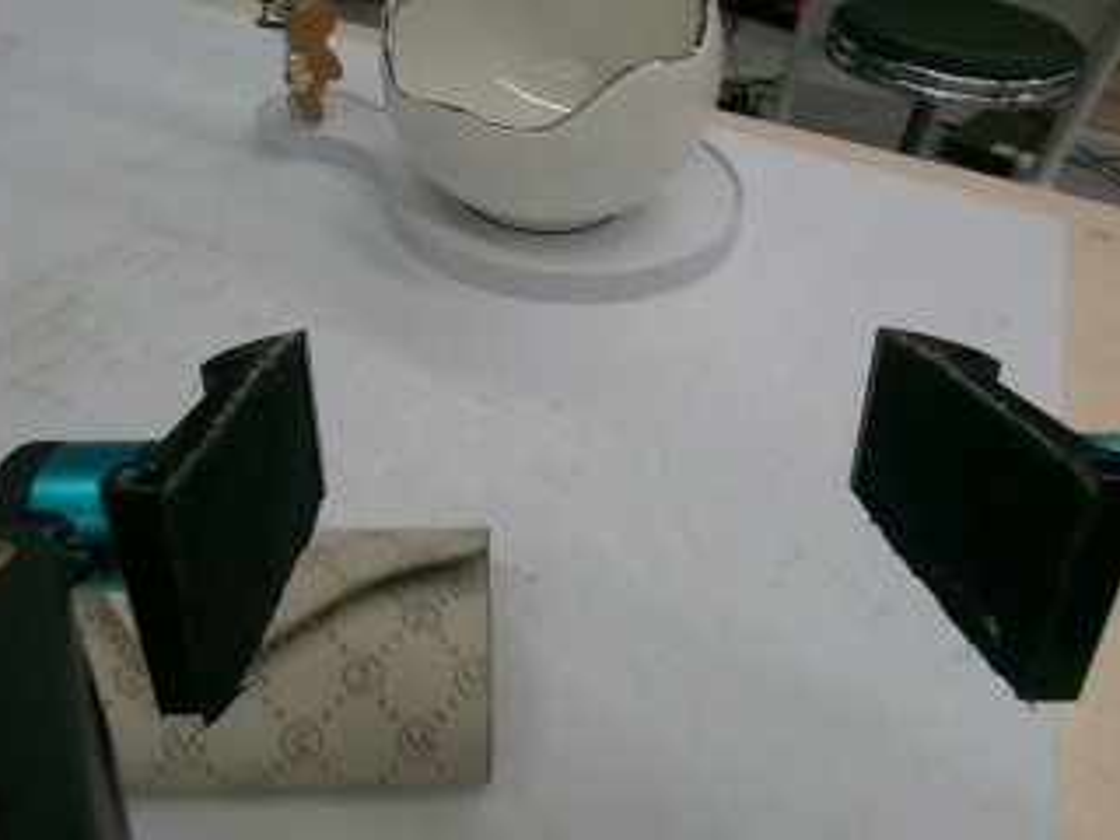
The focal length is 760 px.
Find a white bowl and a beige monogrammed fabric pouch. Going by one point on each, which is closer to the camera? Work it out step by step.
White bowl: at (551, 96), depth ≈ 35.5 cm
Beige monogrammed fabric pouch: at (362, 712), depth ≈ 16.1 cm
Compare the depths: 16.1 < 35.5
Closer to the camera: beige monogrammed fabric pouch
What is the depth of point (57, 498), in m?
0.08
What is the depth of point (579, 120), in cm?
25.9
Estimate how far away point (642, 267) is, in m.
0.30
